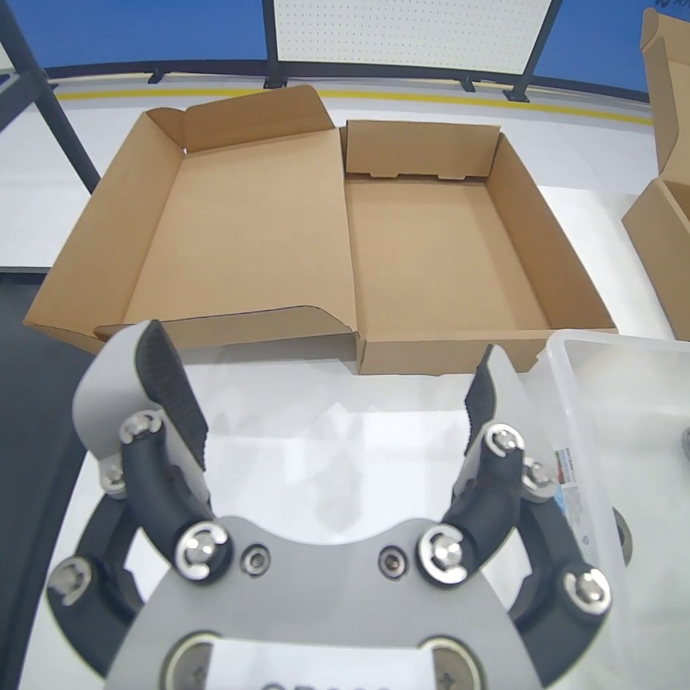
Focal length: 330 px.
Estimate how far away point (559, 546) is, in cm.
7.1
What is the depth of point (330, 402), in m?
0.29
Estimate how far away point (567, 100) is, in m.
1.47
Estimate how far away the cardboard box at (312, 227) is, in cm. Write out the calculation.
True size ≈ 46.0 cm
Edges: (85, 209), (572, 249)
Size in pixels = √((572 - 85)² + (249 - 209)²) = 489 px
Depth = focal length × true size / size in pixels = 330 × 46.0 / 489 = 31.0 cm
